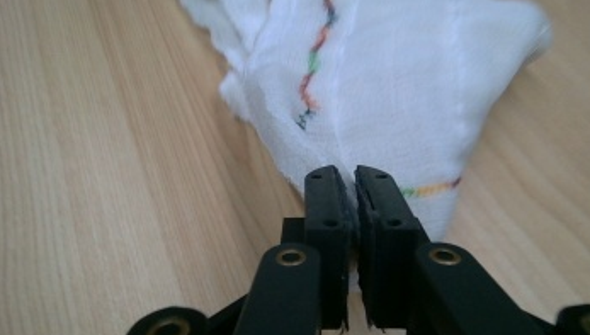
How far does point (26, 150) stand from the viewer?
5.97 inches

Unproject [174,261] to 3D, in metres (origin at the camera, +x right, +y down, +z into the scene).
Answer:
(-0.043, 0.033, 0.134)

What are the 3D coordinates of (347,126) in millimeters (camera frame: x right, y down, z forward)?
(20, -15, 138)

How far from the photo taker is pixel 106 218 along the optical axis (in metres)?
0.140

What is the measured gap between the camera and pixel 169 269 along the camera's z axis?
13.2 cm

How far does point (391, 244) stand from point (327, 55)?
0.106 meters

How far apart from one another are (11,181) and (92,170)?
0.029 m

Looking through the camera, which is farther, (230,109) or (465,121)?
(230,109)

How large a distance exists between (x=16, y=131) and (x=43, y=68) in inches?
1.36

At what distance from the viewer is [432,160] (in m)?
0.130

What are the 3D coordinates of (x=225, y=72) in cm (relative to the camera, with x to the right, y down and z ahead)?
(-3.3, -4.6, 17.9)

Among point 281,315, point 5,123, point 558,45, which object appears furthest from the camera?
point 558,45

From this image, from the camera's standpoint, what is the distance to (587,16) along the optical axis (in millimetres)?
224

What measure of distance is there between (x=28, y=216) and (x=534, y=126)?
222 mm

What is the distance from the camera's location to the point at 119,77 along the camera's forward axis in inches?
6.82

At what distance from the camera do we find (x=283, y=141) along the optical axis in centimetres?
13.6

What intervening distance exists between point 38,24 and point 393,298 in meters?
0.207

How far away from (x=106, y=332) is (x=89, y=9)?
158mm

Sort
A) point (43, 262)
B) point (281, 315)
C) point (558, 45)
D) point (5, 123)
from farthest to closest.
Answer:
point (558, 45) → point (5, 123) → point (43, 262) → point (281, 315)

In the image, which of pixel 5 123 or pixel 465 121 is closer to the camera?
pixel 465 121

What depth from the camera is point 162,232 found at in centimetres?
13.9

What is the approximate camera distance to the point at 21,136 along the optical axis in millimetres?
155

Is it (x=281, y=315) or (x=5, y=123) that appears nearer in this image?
(x=281, y=315)
